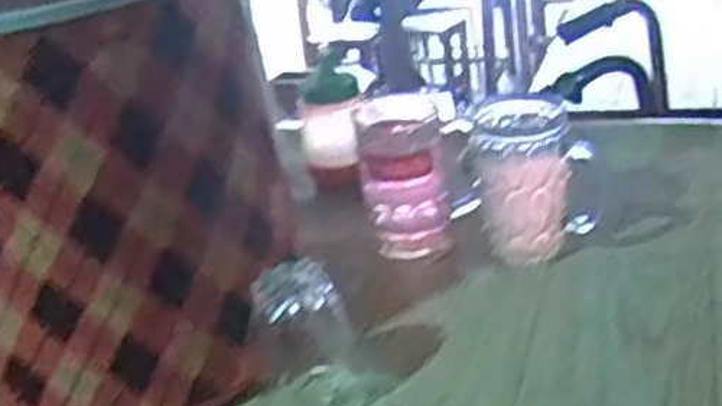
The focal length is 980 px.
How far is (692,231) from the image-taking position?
0.835 metres

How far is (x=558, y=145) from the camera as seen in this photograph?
742 mm

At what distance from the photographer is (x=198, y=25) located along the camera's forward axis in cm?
59.6

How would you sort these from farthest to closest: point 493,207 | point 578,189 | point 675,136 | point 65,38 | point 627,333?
point 675,136, point 578,189, point 493,207, point 627,333, point 65,38

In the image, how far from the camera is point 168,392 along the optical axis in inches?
25.47

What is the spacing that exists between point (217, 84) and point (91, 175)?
96 mm

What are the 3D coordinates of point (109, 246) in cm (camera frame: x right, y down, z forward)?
(-15.2, 2.6, 60.4)

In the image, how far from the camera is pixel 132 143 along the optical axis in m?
0.585

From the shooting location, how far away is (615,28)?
1.610m

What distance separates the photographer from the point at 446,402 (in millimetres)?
651

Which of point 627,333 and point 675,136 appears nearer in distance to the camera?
point 627,333

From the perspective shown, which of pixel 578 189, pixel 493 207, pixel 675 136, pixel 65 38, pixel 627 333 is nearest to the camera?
pixel 65 38

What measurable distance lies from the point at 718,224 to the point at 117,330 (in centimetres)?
51.0

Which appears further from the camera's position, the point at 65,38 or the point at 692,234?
the point at 692,234

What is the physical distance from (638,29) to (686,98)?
1.007 meters

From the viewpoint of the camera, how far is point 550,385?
0.664 metres

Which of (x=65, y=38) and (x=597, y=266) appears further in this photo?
(x=597, y=266)

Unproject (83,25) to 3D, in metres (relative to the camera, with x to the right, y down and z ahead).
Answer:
(-0.153, -0.098, 0.546)

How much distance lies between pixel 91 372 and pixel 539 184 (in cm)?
35.1

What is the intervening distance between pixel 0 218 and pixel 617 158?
1.958ft

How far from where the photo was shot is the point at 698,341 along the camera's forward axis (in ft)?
2.214

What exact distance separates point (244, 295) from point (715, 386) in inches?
12.32

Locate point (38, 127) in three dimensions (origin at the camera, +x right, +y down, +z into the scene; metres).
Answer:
(-0.182, -0.043, 0.562)
